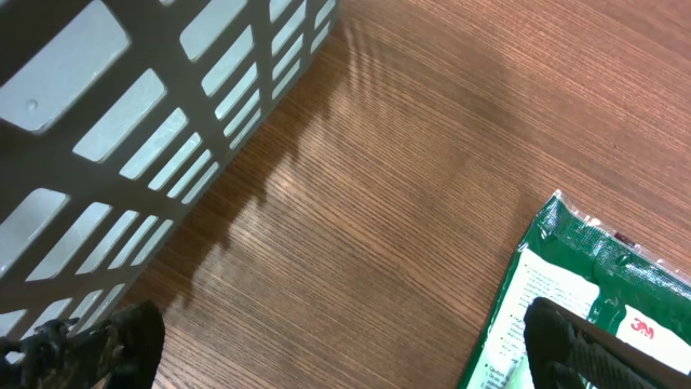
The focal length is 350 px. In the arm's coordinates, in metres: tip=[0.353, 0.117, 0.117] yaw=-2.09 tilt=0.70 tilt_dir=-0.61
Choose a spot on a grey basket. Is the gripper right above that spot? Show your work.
Grey basket: at (116, 182)
Going straight down, the gripper lands at: (327, 297)
Offset right in the picture ≈ -0.066 m
Offset up in the picture ≈ 0.037 m
Picture right, in the arm's axes = (cos(yaw), sin(yaw)) = (cos(-2.09), sin(-2.09)) = (-0.496, -0.868)
Picture up, in the arm's axes = (-sin(yaw), cos(yaw)) = (0.868, -0.496)
Move = offset right · picture right + offset up · picture up = -0.066 · (-0.496, -0.868) + 0.037 · (0.868, -0.496) = (0.065, 0.039) m
New position = tip + move = (0.353, 0.117) + (0.065, 0.039) = (0.418, 0.156) m
Length of the move = √(0.065² + 0.039²) = 0.076 m
Lined up (within 0.02 m)? 0.076 ≥ 0.02, so no
